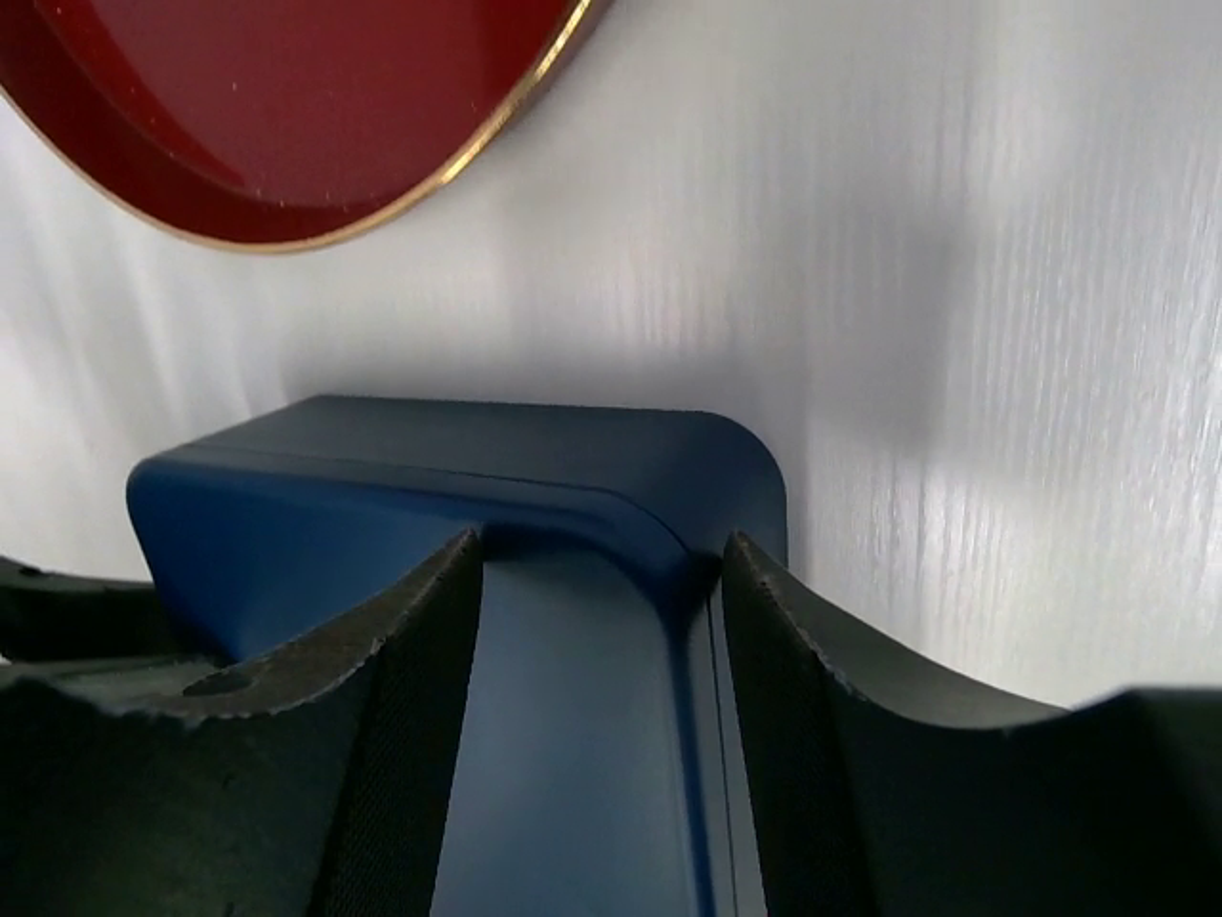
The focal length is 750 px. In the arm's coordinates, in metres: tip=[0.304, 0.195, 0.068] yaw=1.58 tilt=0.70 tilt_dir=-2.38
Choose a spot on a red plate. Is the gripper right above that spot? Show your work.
Red plate: pixel (252, 123)
Where the gripper would land: (599, 547)
Gap right in the image ~ -0.147 m
Gap up in the image ~ 0.081 m
Image right, in the arm's axes = (cos(yaw), sin(yaw)) = (cos(1.58), sin(1.58)) = (-0.009, 1.000)
Image up, in the arm's axes = (-sin(yaw), cos(yaw)) = (-1.000, -0.009)
Move = gap right * image right + gap up * image up = -0.147 * (-0.009, 1.000) + 0.081 * (-1.000, -0.009) = (-0.080, -0.148) m
Goal = tip + move = (0.304, 0.195) + (-0.080, -0.148) = (0.224, 0.047) m
Length of the move = sqrt((-0.080)**2 + (-0.148)**2) = 0.168 m
Lined up (within 0.02 m)? 0.168 >= 0.02, so no
